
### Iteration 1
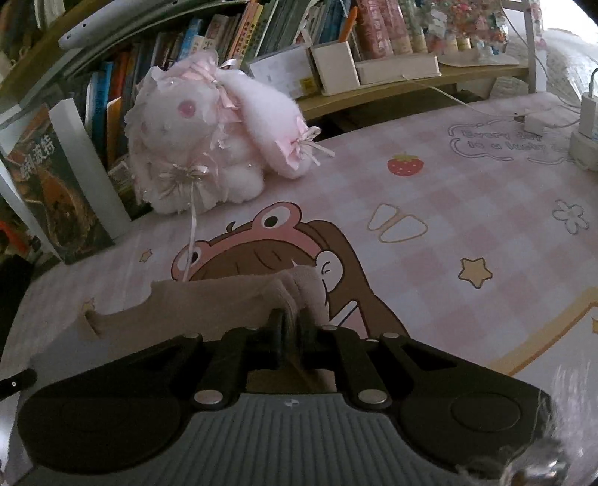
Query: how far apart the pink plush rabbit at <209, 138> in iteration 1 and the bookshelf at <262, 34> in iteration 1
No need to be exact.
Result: Around 21 centimeters.
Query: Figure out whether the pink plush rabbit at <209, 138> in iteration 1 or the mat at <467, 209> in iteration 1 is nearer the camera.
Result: The mat, by the look of it.

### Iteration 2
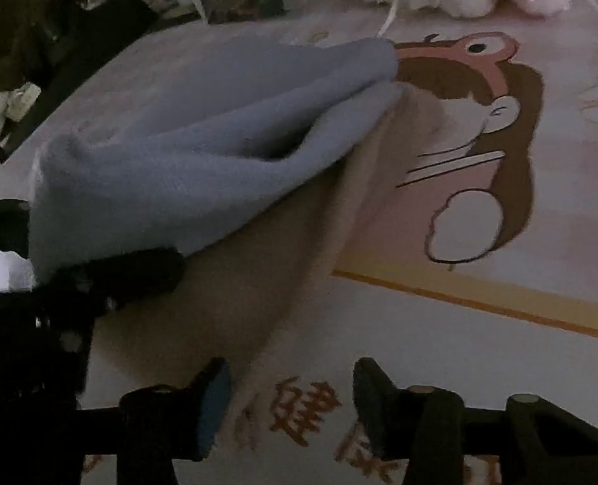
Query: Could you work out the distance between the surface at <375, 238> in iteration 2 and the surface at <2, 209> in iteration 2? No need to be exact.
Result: Straight line: 17 centimeters.
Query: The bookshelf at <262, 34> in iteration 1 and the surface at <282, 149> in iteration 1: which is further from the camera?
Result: The bookshelf at <262, 34> in iteration 1, it's more distant.
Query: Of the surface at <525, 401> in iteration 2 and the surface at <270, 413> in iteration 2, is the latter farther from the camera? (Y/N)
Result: Y.
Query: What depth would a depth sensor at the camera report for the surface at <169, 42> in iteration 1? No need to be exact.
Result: Approximately 28 centimeters.
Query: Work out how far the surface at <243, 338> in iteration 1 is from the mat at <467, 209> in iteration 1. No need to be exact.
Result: Roughly 20 centimeters in a straight line.
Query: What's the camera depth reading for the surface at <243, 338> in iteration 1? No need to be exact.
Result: About 9 centimeters.
